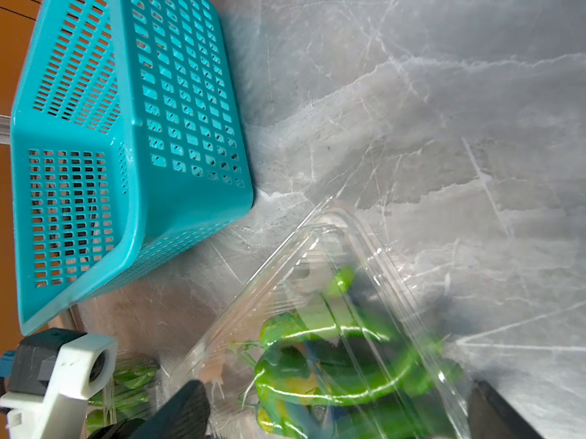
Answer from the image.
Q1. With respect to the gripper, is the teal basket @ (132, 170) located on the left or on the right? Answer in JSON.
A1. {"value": "left"}

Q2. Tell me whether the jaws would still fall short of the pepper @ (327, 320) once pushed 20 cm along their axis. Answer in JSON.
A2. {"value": false}

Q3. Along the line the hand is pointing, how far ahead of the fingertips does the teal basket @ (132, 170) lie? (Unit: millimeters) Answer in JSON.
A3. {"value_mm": 100}

